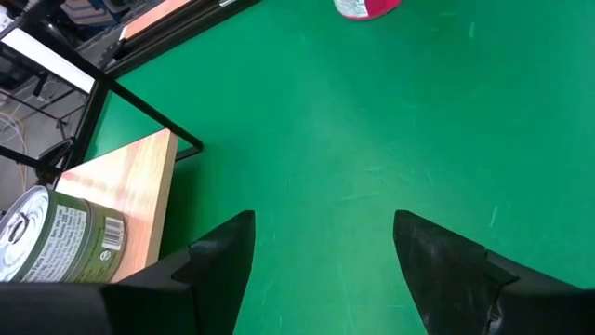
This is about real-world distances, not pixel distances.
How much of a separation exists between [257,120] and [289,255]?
149 millimetres

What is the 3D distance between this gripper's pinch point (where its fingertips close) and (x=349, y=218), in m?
0.119

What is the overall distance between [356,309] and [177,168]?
0.826 ft

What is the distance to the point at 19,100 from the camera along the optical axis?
3.060 metres

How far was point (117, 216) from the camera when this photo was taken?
0.270 meters

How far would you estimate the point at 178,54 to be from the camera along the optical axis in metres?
0.464

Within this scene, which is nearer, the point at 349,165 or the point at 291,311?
the point at 291,311

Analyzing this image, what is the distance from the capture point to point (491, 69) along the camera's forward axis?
22.1cm

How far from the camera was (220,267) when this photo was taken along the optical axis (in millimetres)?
68

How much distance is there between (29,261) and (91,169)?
0.165 m

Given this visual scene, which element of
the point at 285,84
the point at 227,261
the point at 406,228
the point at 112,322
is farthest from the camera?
the point at 285,84

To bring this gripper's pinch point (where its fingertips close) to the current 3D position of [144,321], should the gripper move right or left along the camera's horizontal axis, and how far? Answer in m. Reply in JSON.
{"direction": "left", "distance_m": 0.031}

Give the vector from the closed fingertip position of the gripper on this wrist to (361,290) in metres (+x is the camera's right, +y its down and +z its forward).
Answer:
(0.031, 0.061, 0.090)

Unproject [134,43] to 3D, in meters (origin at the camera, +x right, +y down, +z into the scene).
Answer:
(-0.296, -0.227, 0.534)

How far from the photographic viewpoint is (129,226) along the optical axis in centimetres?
27.1

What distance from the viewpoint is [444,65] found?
0.240 meters

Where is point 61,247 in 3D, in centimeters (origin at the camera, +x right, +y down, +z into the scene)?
(-17.6, 5.7, 22.0)

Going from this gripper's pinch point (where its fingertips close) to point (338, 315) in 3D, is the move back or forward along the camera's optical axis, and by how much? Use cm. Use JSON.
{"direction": "forward", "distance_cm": 9.0}

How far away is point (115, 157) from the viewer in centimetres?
33.4

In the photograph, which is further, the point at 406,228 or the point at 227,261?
the point at 406,228

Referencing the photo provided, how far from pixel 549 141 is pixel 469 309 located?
0.560 ft

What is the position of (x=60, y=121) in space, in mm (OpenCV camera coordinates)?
(-2102, -427, 2618)

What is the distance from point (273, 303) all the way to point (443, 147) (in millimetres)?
169

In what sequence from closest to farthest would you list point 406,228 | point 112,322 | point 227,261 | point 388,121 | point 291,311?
point 112,322 → point 227,261 → point 406,228 → point 291,311 → point 388,121

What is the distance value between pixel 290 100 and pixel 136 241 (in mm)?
193

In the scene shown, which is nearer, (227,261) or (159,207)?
(227,261)

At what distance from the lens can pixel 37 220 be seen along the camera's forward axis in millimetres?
225
